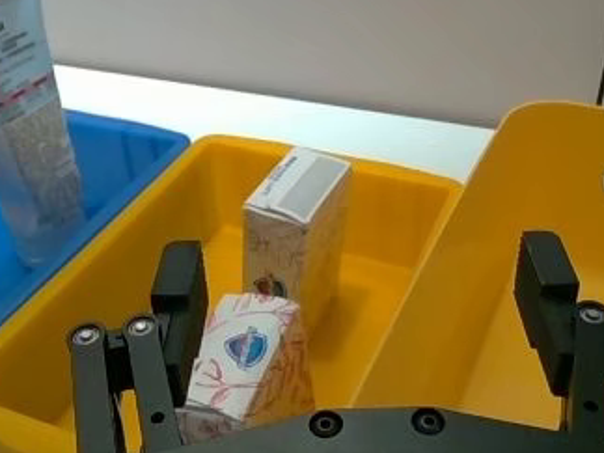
closer one? point (x=319, y=17) / point (x=86, y=120)
Answer: point (x=86, y=120)
If I'm looking through this camera, how far away is point (x=150, y=135)?
Answer: 19.7 inches
How far is point (x=315, y=0) from where the picture was taken?
Answer: 23.8 inches
Roughly how far is point (x=86, y=120) from point (x=315, y=0) in the actual scene?
Answer: 8.5 inches
farther from camera: point (x=366, y=34) than point (x=327, y=390)? (Y/N)
Answer: Y
